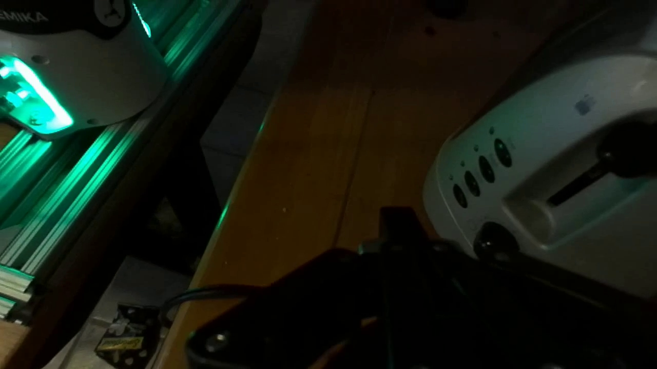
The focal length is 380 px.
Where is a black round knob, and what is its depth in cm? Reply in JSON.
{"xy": [626, 150], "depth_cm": 14.0}
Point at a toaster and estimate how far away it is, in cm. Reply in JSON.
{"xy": [541, 172], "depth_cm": 18.1}
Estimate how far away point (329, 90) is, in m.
0.34
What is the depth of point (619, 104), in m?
0.15
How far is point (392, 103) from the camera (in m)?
0.34
